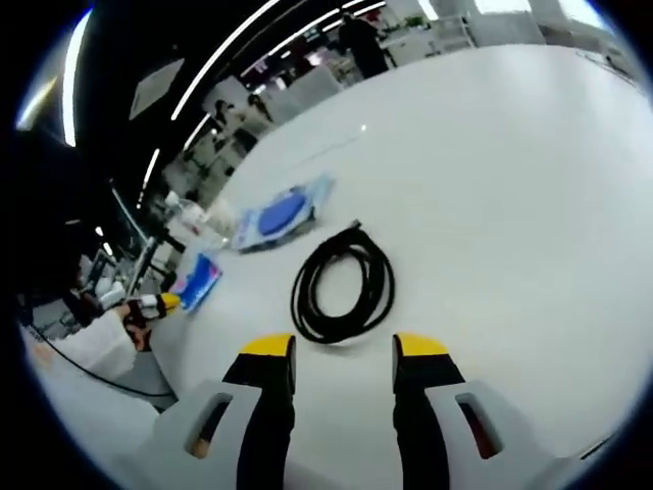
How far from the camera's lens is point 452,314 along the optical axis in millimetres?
137

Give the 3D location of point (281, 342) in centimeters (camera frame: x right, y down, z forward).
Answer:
(-2.6, 4.8, 8.9)

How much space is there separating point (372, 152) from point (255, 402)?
1.152ft

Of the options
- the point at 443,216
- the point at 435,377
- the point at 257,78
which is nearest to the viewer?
the point at 435,377

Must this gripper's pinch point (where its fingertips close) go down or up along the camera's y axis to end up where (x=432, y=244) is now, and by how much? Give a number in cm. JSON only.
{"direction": "up", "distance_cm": 5.1}

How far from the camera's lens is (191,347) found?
0.302m

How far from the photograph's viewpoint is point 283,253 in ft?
0.983

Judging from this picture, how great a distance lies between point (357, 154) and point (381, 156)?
57mm

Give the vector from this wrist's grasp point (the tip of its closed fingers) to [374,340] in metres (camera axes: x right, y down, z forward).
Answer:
(0.019, 0.026, 0.032)

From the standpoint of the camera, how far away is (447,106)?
0.300 metres

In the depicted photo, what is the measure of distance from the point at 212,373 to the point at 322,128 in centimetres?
63.2

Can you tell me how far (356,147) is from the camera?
371mm

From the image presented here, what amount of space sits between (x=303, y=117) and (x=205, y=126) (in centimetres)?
437.7

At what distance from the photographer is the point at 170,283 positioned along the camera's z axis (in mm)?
565

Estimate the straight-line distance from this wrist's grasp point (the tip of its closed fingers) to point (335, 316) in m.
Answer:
0.060

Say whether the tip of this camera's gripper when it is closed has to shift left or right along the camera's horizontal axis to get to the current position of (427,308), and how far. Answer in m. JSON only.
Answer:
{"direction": "right", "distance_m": 0.058}

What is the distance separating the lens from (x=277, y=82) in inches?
111.06

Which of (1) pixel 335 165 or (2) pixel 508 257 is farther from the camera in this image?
(1) pixel 335 165

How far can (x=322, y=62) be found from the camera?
96.20 inches

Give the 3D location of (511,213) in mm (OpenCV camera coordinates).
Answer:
(158, -23, 147)

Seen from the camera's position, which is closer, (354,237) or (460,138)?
(354,237)

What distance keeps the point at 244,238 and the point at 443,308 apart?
1.160 feet

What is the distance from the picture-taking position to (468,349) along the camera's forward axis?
115 mm

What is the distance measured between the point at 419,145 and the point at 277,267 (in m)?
0.268

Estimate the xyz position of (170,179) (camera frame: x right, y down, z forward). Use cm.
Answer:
(-388.4, -141.0, 379.9)

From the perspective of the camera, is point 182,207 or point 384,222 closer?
point 384,222

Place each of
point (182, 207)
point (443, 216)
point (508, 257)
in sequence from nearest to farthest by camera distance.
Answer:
point (508, 257)
point (443, 216)
point (182, 207)
